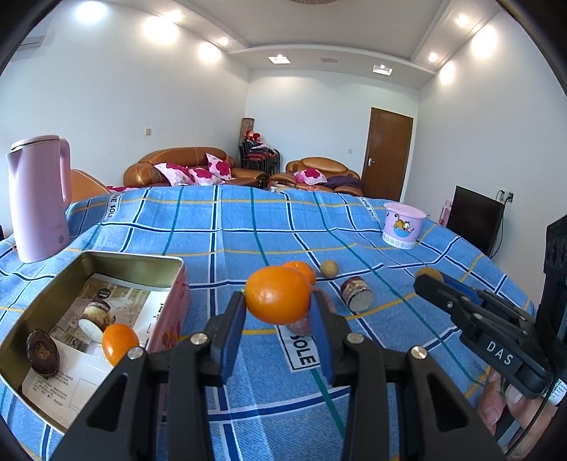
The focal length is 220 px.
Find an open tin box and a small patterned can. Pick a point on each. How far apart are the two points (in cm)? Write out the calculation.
Open tin box: pixel (141, 264), depth: about 20.6 cm
Small patterned can: pixel (356, 294), depth: about 22.0 cm
Offset in the image plane: about 23.9 cm
Depth offset = 22.0 - 20.6 = 1.4 cm
Distance = sqrt(offset in the image plane^2 + depth offset^2) = sqrt(23.9^2 + 1.4^2) = 23.9 cm
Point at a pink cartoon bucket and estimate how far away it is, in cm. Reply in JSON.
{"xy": [404, 225], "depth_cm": 40.0}
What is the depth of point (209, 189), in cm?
43.8
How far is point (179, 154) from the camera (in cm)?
243.8
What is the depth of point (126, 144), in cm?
185.3
